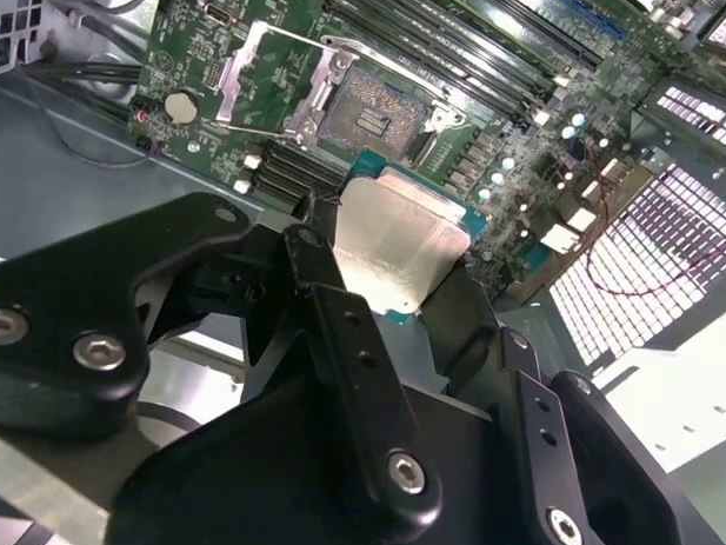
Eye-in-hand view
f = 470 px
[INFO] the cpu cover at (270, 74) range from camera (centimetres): 29
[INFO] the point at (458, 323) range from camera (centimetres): 14
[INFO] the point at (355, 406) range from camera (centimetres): 7
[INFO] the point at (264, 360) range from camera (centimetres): 10
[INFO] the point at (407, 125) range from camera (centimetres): 30
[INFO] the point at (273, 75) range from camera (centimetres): 29
